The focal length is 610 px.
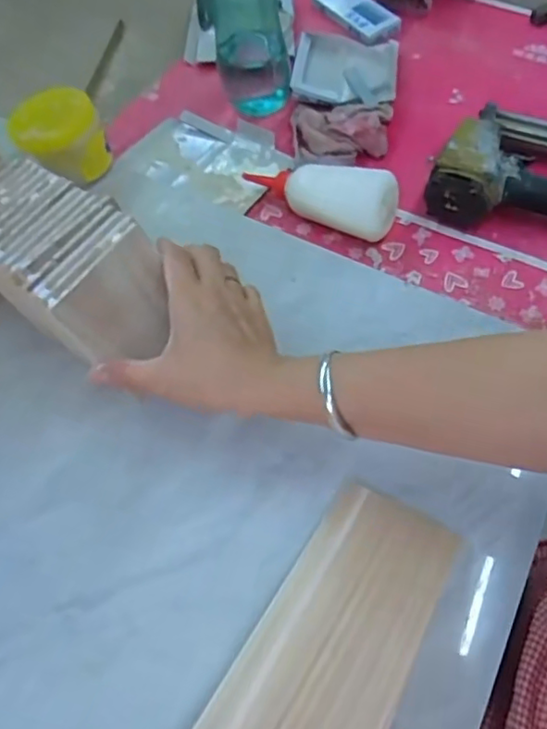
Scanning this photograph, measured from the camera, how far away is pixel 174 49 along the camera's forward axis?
75.1 cm

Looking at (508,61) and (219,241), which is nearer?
(219,241)

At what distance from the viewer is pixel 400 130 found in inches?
25.58

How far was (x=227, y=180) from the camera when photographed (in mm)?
634

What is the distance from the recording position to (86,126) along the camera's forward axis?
1.836 feet

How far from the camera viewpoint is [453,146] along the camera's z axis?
535 millimetres

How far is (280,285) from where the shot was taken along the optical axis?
54.7 cm

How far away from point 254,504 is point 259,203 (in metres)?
0.312

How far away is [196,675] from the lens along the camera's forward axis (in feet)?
1.324

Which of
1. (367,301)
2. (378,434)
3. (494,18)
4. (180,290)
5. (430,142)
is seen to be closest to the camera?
(378,434)

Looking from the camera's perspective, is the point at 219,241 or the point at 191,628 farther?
the point at 219,241

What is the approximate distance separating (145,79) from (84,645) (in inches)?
24.04

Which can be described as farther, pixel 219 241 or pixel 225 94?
pixel 225 94

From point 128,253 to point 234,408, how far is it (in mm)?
139

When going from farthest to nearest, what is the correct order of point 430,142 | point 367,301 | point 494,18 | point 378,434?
1. point 494,18
2. point 430,142
3. point 367,301
4. point 378,434

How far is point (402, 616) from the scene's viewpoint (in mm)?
388

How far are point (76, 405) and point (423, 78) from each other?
52.9 cm

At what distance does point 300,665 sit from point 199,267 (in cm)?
27.1

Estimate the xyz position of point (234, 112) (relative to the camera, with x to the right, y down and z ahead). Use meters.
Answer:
(-0.045, -0.293, 0.689)

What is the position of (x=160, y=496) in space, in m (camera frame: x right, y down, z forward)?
(-0.077, 0.091, 0.455)

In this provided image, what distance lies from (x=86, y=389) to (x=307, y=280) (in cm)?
20.2

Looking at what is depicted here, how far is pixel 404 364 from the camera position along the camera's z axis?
1.198ft

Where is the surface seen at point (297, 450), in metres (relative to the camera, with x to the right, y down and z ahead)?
(0.019, 0.062, 0.458)
